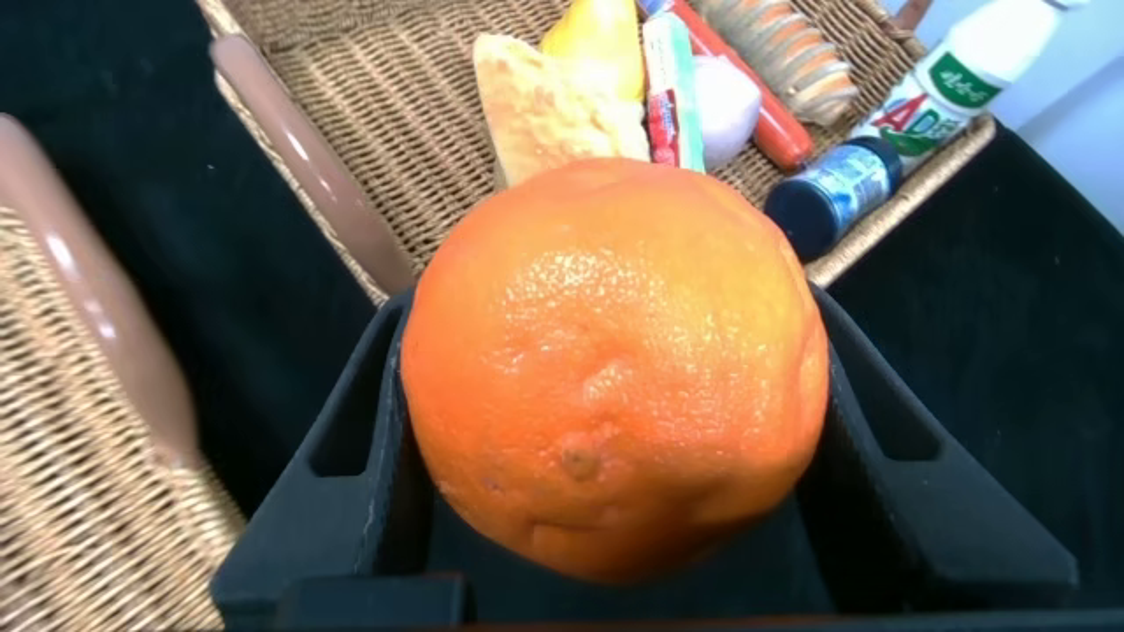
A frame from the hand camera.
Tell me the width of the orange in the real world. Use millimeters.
61 mm or so.

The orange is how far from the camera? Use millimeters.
It's about 70 mm away.

